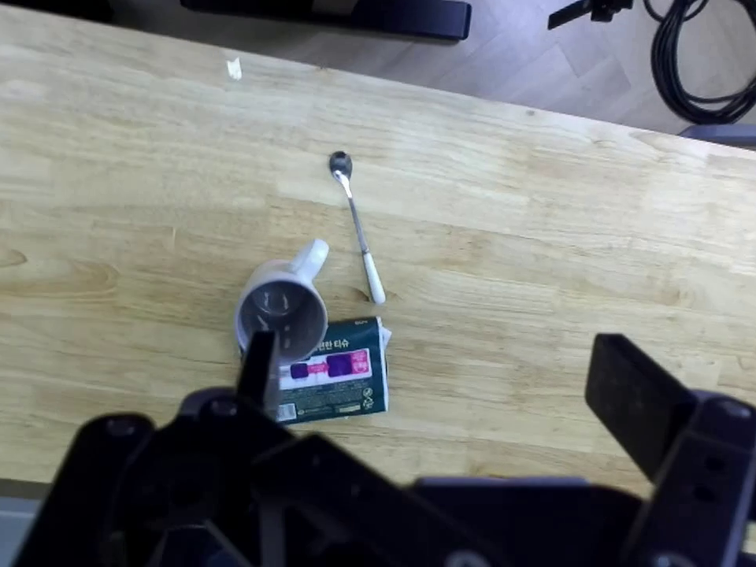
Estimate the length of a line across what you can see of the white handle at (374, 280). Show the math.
Real span ≈ 6.0 cm
Edges: (367, 252), (380, 303)
Apparent span = √((380 − 367)² + (303 − 252)²) = 53 px
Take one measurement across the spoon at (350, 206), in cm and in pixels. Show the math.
Real span ≈ 17.2 cm
Edges: (337, 151), (375, 302)
Apparent span = √((375 − 337)² + (302 − 151)²) = 156 px
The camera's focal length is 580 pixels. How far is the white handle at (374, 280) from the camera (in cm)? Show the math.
Depth = focal length × real span ÷ apparent span = 580 × 6.0 ÷ 53 = 65.7 cm
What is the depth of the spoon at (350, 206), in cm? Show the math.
Depth = focal length × real span ÷ apparent span = 580 × 17.2 ÷ 156 = 63.9 cm
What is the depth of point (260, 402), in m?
0.13
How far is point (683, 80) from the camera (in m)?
1.37
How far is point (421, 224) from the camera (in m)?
0.64
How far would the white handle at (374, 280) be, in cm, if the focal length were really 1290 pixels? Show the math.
Depth = focal length × real span ÷ apparent span = 1290 × 6.0 ÷ 53 = 146.0 cm
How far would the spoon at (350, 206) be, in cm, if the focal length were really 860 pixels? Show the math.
Depth = focal length × real span ÷ apparent span = 860 × 17.2 ÷ 156 = 94.8 cm
